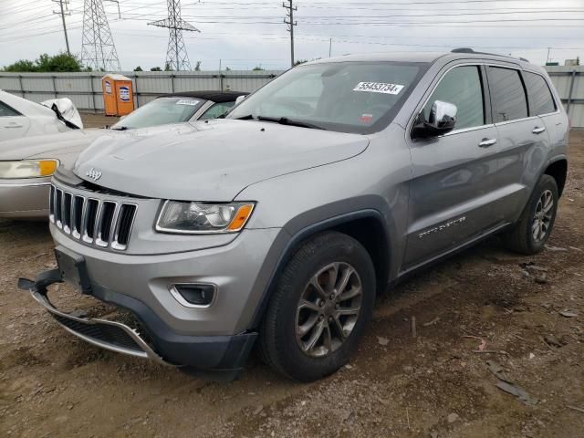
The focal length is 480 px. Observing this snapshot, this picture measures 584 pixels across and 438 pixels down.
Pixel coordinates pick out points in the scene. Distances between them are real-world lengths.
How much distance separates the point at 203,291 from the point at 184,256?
0.18m

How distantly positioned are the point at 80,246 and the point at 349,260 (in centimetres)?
136

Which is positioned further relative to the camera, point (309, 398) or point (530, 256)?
point (530, 256)

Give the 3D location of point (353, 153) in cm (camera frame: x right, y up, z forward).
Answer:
(33, 35, 261)

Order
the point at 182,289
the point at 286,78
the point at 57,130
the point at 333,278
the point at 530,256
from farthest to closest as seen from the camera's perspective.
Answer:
the point at 57,130 > the point at 530,256 > the point at 286,78 > the point at 333,278 > the point at 182,289

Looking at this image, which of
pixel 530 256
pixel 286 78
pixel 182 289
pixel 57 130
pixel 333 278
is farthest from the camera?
pixel 57 130

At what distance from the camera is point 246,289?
2.13m

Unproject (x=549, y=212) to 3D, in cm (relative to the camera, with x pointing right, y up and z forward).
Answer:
(257, 7, 481)

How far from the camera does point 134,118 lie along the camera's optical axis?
21.3ft

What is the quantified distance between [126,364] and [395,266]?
1.71 meters

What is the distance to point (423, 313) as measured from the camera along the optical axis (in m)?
3.53

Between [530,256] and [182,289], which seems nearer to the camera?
[182,289]

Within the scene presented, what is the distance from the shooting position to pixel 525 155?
13.3ft

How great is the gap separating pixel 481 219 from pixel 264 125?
5.93ft

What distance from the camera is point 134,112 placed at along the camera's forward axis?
673 centimetres

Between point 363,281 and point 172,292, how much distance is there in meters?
1.11

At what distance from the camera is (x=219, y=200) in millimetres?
2133

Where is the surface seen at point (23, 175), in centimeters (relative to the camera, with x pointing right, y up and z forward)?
(-249, 40, 446)

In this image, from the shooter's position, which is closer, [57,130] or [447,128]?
[447,128]

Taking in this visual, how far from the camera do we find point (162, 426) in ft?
7.72

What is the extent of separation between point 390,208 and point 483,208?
4.05 feet

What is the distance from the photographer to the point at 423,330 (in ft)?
10.8

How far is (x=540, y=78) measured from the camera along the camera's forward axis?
15.1 feet
